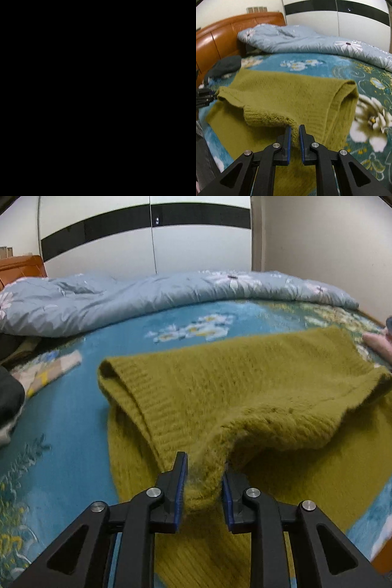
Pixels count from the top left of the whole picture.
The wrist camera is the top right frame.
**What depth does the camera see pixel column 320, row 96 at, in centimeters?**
18.4 centimeters.

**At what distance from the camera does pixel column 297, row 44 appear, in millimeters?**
598 millimeters.

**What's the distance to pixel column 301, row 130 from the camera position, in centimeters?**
9.8 centimeters.

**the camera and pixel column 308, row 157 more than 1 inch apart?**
Yes.

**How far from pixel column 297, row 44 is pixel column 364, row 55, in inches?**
18.1 inches.

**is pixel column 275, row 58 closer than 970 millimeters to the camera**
Yes.

